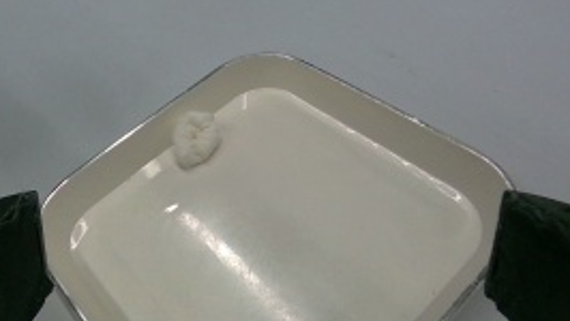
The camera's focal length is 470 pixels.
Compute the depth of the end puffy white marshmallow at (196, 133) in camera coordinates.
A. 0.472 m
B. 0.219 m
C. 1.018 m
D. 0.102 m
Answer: B
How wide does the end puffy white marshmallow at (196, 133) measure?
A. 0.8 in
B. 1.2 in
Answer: A
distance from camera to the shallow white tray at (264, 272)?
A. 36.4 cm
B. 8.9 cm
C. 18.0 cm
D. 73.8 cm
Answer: C
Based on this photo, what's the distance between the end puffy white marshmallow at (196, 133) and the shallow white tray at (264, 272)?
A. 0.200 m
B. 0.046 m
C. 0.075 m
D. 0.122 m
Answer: C
